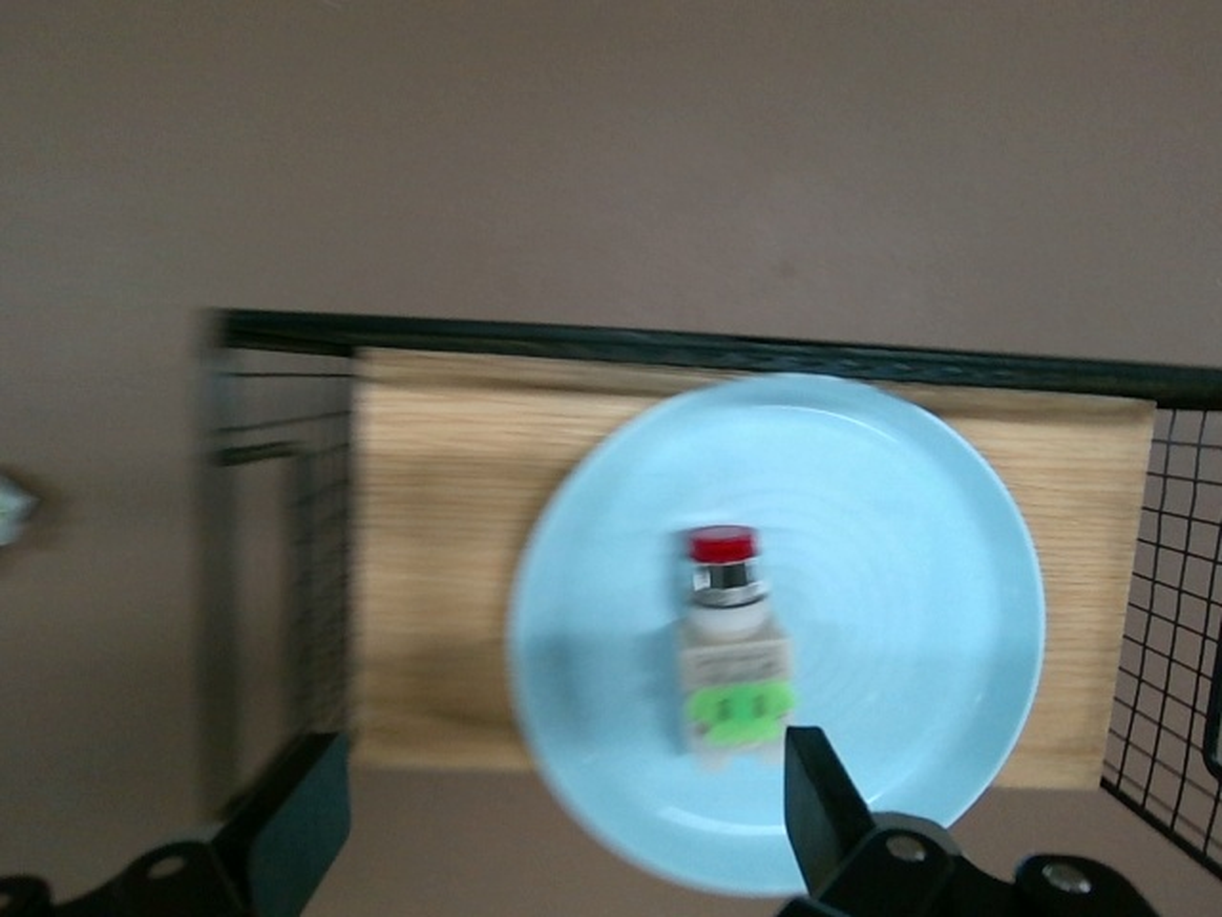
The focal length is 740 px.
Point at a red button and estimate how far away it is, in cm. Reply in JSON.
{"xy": [728, 639], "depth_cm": 26.6}
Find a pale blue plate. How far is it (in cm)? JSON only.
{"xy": [898, 556], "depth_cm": 27.3}
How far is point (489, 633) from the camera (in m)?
0.270
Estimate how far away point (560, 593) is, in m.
0.262
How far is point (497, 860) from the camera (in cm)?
45.3
